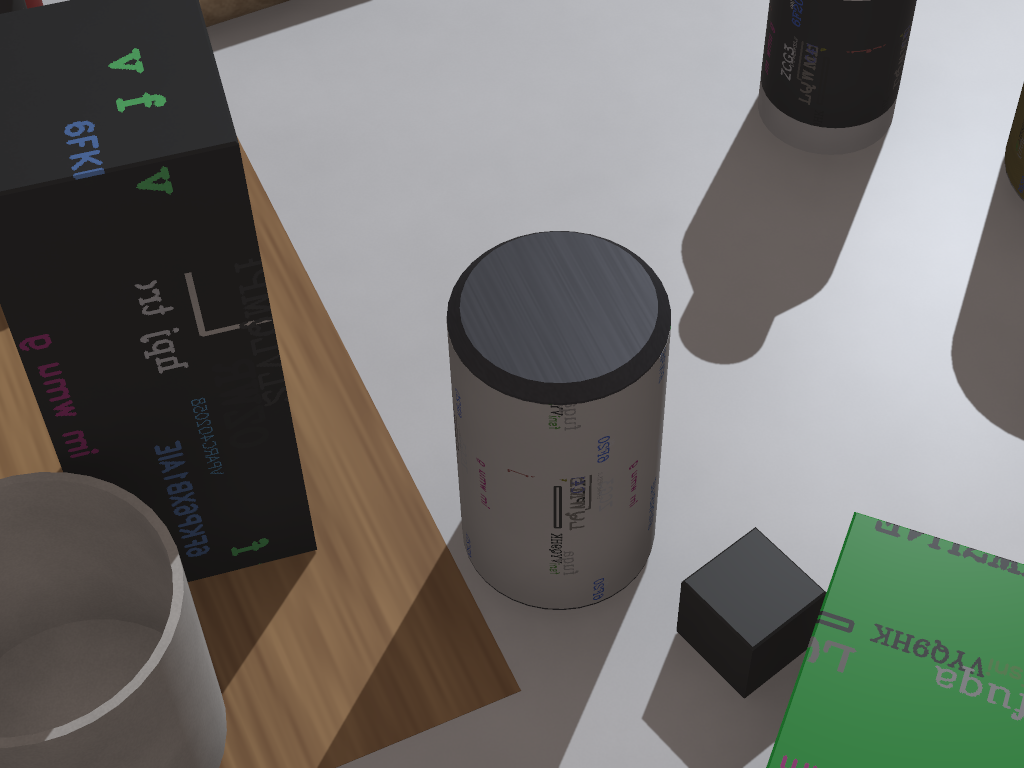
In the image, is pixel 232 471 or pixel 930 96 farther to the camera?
pixel 930 96

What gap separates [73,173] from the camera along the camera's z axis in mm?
463

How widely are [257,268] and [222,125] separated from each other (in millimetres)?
49

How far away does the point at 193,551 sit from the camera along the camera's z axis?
0.603 metres

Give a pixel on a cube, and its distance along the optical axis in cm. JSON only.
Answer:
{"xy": [749, 611], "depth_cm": 56.8}

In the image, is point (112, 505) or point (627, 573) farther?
point (627, 573)

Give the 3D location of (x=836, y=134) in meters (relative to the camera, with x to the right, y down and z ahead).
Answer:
(0.130, -0.100, 0.727)

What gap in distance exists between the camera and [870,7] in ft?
2.215

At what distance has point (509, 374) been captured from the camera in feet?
1.689

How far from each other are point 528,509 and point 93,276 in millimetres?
152

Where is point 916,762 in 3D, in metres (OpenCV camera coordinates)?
(0.106, 0.099, 0.476)

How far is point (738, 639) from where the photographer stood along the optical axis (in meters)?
0.564

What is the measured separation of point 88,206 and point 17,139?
0.025 meters

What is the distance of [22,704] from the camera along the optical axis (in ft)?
1.919

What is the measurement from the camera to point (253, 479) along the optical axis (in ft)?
1.909

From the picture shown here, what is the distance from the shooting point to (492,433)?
536 mm

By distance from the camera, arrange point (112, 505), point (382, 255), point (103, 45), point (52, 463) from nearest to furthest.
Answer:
point (103, 45) → point (112, 505) → point (52, 463) → point (382, 255)

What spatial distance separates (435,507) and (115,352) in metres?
0.154
